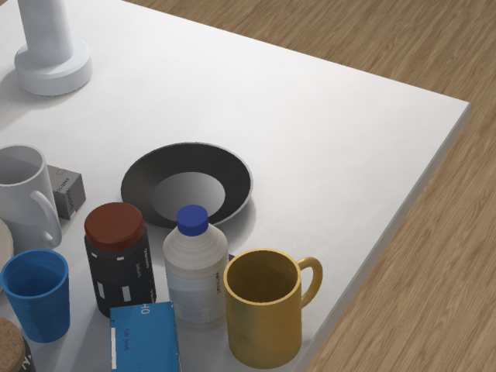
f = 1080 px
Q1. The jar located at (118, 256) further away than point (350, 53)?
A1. No.

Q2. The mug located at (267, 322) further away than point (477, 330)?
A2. No.

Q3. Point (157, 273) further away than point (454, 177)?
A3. No.

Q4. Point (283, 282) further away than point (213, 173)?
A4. No.

